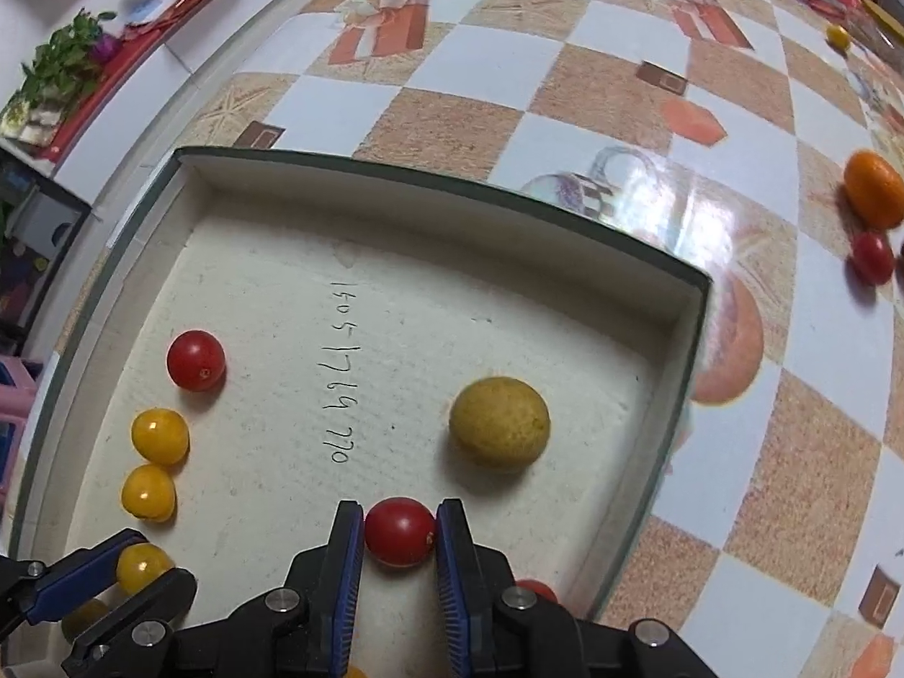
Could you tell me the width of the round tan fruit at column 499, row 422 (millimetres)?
About 27 mm.
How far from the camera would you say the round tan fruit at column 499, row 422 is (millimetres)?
Estimated at 107 mm.
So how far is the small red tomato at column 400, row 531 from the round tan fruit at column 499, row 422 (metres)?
It comes to 0.039 m.
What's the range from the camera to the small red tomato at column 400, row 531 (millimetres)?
About 115 mm.
